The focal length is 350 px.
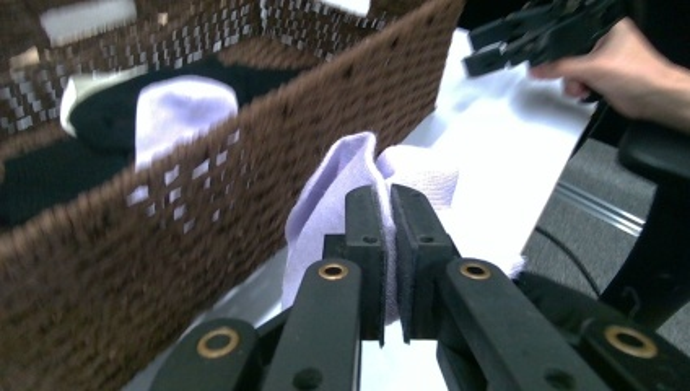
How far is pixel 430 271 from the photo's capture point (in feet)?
0.255

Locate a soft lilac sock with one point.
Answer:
(342, 191)

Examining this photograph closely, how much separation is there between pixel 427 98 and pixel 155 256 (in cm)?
26.8

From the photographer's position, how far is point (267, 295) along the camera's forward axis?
224 mm

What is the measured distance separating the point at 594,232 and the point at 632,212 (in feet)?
0.599

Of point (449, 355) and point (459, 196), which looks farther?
point (459, 196)

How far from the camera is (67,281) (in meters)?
0.127

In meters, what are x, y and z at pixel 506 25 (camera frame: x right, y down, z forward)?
(0.176, -0.186, 0.383)

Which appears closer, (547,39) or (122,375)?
(122,375)

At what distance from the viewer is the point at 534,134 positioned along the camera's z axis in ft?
1.173

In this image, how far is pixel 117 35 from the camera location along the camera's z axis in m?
0.326

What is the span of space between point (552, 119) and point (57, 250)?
1.387ft

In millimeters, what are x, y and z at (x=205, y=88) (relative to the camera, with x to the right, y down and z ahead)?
(-121, -92, 304)

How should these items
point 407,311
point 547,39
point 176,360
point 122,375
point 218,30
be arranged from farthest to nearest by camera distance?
1. point 218,30
2. point 547,39
3. point 122,375
4. point 407,311
5. point 176,360

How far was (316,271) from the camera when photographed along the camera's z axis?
2.76 inches

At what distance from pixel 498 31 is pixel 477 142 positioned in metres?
0.145

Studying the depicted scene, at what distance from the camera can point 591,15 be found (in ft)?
1.001

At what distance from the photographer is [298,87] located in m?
0.178
